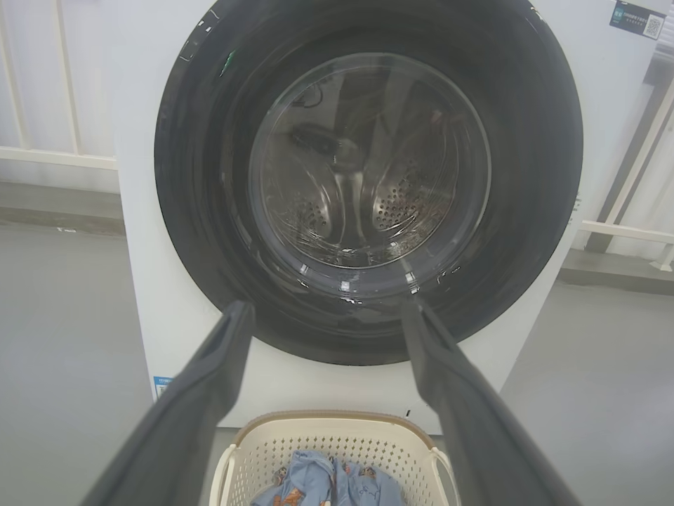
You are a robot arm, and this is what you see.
the surface at (x=444, y=291) z distance from camera (centimeters): 45
distance from camera to the surface at (x=43, y=227) (centimeters): 105
the surface at (x=569, y=67) depth value (centimeters): 32
proximity winner the surface at (x=192, y=278) vs the surface at (x=166, y=126): surface at (x=166, y=126)
